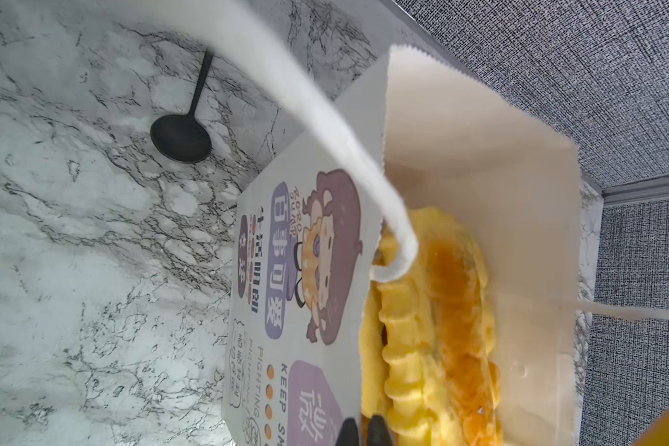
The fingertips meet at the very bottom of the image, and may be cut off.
how far forward must the claw go to be level with the black spoon
(in inches) Digits only.
Answer:
10
Side offset from my fingertips to the black spoon in inches?
Answer:
left by 6
